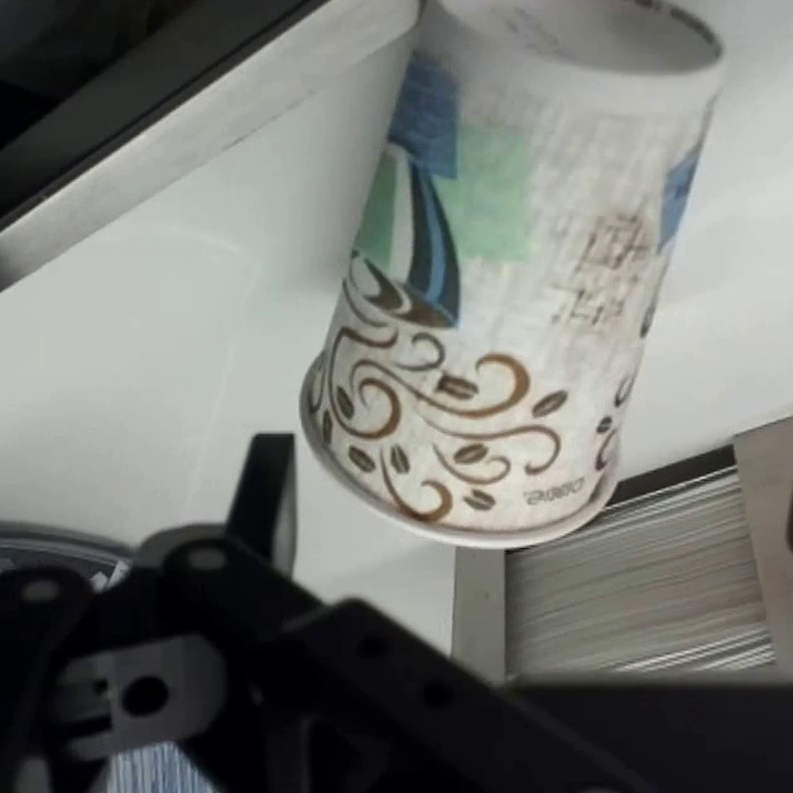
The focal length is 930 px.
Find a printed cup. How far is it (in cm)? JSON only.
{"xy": [527, 230], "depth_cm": 17.4}
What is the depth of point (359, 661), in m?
0.09
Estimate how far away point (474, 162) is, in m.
0.17
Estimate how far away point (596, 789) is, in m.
0.07
